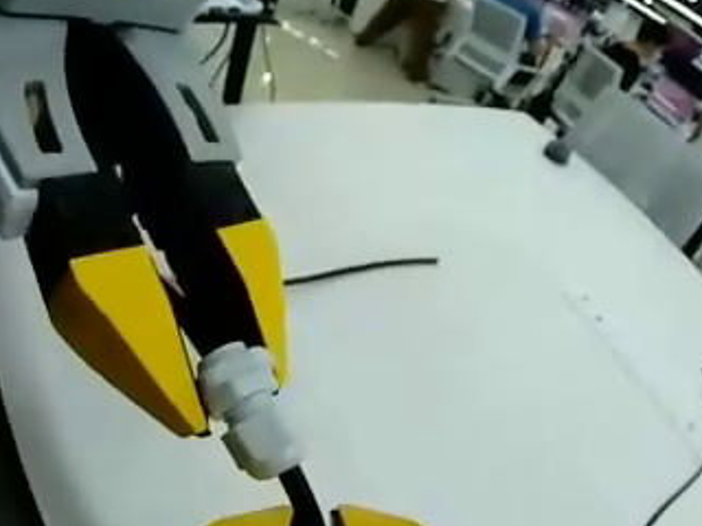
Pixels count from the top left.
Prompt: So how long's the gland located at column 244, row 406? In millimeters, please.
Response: Looks like 34 millimeters.

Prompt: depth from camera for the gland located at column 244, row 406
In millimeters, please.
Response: It's 104 millimeters away.

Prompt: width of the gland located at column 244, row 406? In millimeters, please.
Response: I'd estimate 14 millimeters.

